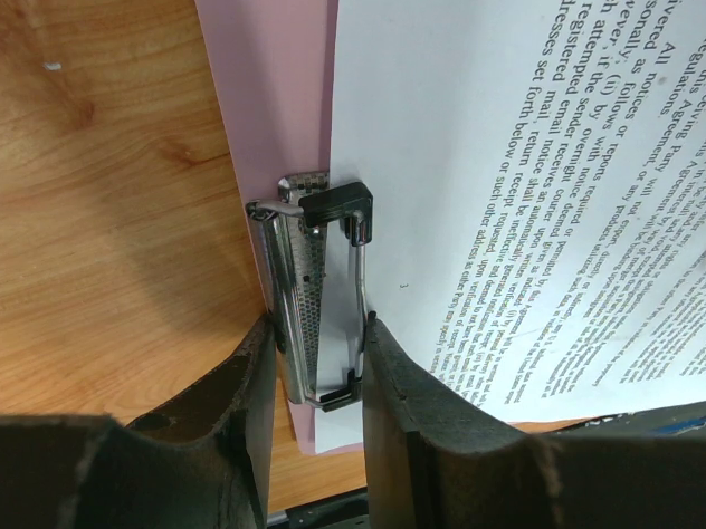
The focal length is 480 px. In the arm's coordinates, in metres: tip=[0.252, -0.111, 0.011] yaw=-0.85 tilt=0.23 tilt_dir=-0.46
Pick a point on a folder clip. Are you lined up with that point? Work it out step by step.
Folder clip: pixel (288, 222)
Going straight down, the gripper lands at: (321, 325)
Offset right in the image ≈ -0.009 m
Offset up in the image ≈ 0.045 m
Image right, in the arm's axes = (cos(yaw), sin(yaw)) = (cos(-0.85), sin(-0.85)) = (0.660, -0.751)
Image up, in the arm's axes = (-sin(yaw), cos(yaw)) = (0.751, 0.660)
Move = offset right × image right + offset up × image up = -0.009 × (0.660, -0.751) + 0.045 × (0.751, 0.660) = (0.028, 0.036) m
Goal = tip + move = (0.252, -0.111) + (0.028, 0.036) = (0.280, -0.075) m
Length of the move = √(0.028² + 0.036²) = 0.046 m
Lined up (within 0.02 m)? 0.046 ≥ 0.02, so no
